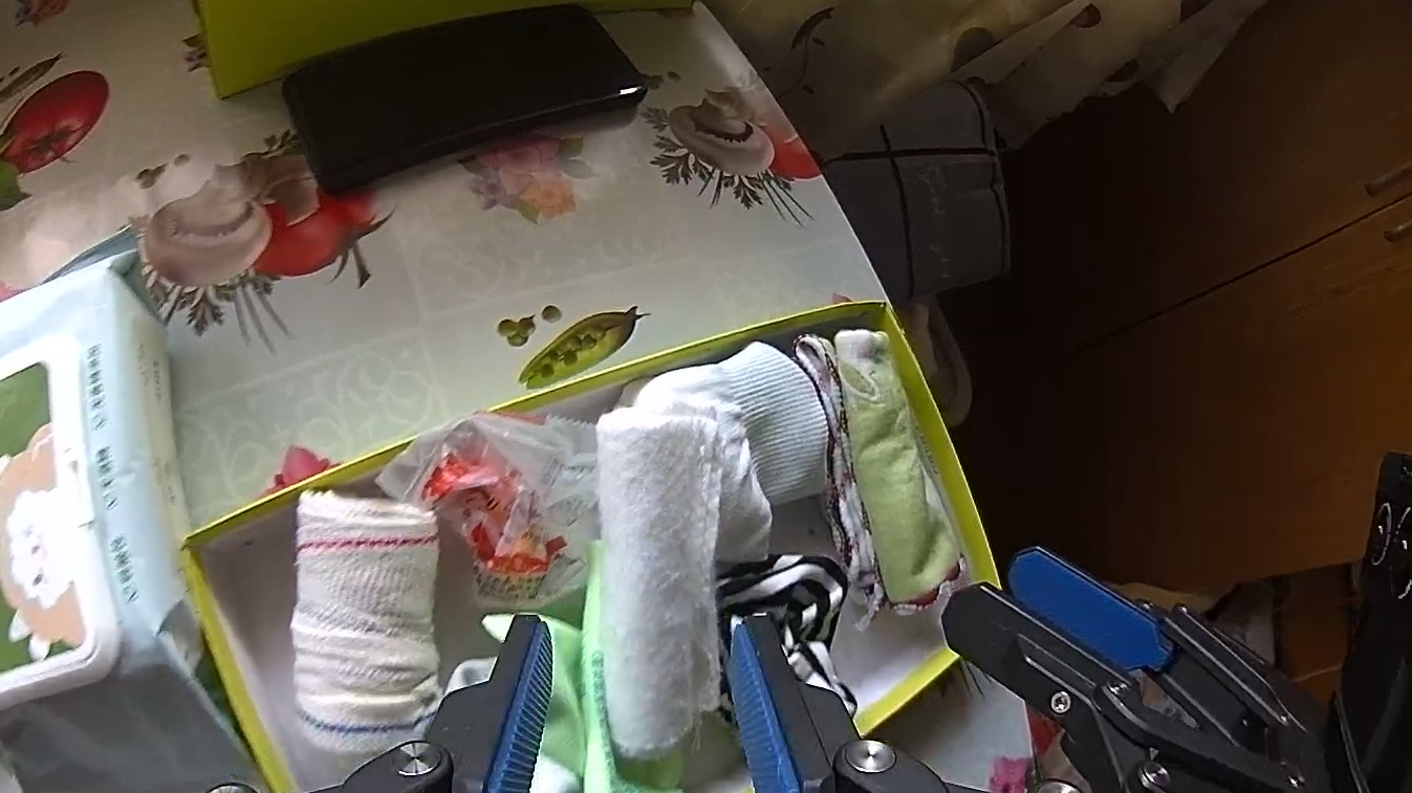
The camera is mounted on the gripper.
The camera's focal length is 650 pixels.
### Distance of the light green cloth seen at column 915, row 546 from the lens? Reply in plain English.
Close to 22.7 centimeters.

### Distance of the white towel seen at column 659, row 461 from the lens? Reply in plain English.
Close to 17.8 centimeters.

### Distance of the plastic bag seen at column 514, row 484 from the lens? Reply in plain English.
Close to 18.7 centimeters.

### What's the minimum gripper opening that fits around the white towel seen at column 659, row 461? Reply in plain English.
I'd estimate 3.3 centimeters.

